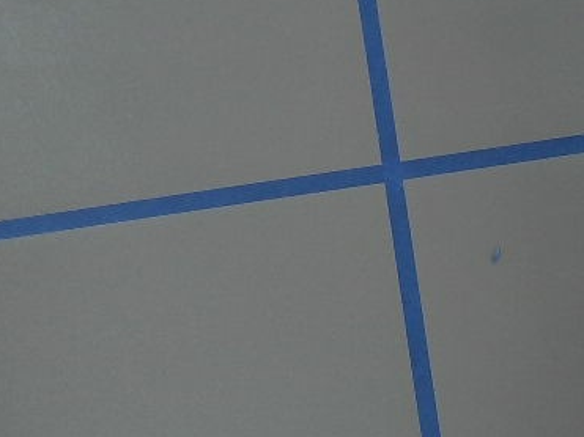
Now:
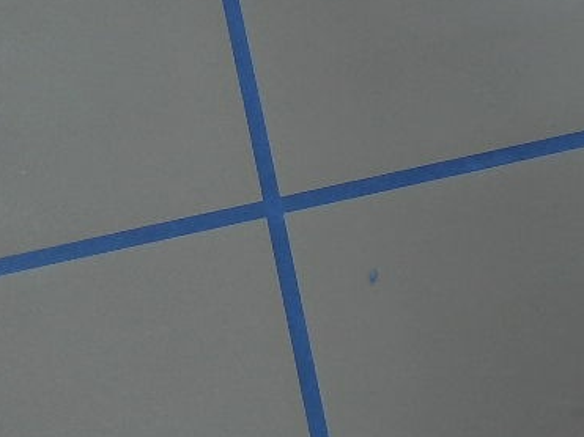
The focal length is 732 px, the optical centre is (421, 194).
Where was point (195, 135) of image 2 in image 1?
[313, 88]
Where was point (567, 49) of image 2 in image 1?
out of view
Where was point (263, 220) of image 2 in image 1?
[381, 186]
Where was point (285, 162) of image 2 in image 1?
[408, 124]
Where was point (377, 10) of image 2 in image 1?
out of view
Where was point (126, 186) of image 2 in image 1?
[237, 138]
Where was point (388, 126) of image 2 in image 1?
[522, 92]
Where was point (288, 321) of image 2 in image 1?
[402, 296]
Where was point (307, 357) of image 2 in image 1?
[420, 336]
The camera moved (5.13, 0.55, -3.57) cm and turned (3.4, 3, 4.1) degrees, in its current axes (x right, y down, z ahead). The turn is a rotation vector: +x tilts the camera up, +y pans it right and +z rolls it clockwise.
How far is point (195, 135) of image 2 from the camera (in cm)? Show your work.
Match in image 1: (313, 88)
Lens distortion: small
Without the rotation = (313, 88) rotated by (-3.4, -3, -4.1) degrees = (269, 141)
Shift in x = 269 − 195 = 74 px
Pixels from centre = 269 − 421 = -152 px
Depth = (focal length × move right − pixels from centre × move ahead) ÷ shift = (732 × 5.13 − (-152) × (-3.57)) ÷ 74 = (3755.16 − 542.64) ÷ 74 = 3212.52 ÷ 74 = 43.4 cm
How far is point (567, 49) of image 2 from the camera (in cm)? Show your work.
Match in image 1: out of view, so can't triangulate
Depth ≈ 45.6 cm
